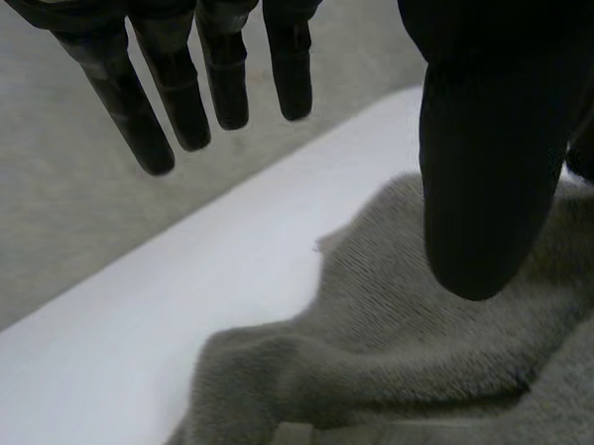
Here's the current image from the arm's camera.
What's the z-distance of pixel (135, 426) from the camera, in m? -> 0.319 m
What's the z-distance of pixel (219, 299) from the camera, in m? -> 0.452 m
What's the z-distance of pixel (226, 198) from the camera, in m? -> 0.711 m
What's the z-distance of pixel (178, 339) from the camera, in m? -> 0.403 m
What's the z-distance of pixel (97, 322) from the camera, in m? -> 0.480 m
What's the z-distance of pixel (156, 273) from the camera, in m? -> 0.550 m
